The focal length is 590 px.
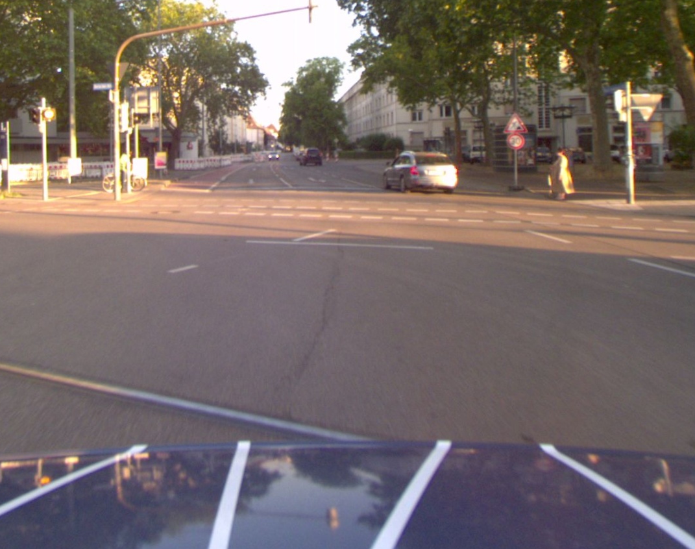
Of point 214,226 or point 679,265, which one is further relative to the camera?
point 214,226

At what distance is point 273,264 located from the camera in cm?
860

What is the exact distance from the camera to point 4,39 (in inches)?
1210

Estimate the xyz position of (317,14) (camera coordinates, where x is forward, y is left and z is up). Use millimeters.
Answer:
(16167, 868, 7455)

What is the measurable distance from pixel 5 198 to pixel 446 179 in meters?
15.6

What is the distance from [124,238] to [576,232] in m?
8.79

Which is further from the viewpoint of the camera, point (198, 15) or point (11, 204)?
point (198, 15)

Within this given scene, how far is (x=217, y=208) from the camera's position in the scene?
1658 centimetres

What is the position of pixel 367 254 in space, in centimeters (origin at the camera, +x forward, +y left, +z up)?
(959, -25, 34)

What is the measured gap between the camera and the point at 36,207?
57.2 ft

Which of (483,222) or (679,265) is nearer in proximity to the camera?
(679,265)

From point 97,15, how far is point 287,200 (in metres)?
25.7

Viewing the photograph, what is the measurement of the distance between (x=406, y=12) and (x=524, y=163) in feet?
35.3

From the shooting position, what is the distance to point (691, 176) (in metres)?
32.0

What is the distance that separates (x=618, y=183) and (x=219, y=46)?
4535 centimetres

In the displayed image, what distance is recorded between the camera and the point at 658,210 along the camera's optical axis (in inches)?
691

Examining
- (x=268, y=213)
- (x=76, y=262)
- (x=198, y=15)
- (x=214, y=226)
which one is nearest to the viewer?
(x=76, y=262)

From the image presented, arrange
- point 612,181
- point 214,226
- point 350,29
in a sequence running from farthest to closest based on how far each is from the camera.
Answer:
1. point 350,29
2. point 612,181
3. point 214,226

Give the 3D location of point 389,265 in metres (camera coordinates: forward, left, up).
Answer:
(8.70, -0.52, 0.16)

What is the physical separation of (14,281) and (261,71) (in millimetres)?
50724

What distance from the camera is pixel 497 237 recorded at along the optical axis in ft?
38.3

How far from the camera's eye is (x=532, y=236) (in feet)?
38.6

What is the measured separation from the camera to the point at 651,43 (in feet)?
101
